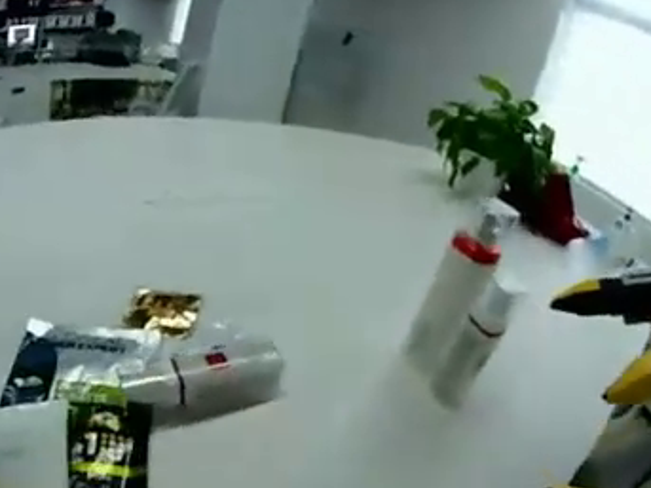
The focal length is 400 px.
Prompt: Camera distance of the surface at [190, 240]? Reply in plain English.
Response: The distance from the camera to the surface at [190, 240] is 47cm.

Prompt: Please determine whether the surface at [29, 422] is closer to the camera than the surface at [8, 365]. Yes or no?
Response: Yes.

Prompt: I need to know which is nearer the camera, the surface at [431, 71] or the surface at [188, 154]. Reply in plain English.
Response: Comparing how far the surface at [431, 71] and the surface at [188, 154] are from the camera, the nearer is the surface at [188, 154].

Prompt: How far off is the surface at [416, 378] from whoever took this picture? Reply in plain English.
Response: The camera sees the surface at [416, 378] at a depth of 35cm.

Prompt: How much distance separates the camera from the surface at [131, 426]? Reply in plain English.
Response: The scene depth at the surface at [131, 426] is 22cm.

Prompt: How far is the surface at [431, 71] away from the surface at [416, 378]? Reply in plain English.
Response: Straight-line distance, the surface at [431, 71] to the surface at [416, 378]: 289cm.

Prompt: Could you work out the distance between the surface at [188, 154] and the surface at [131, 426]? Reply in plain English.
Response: As the crow flies, the surface at [188, 154] to the surface at [131, 426] is 65cm.

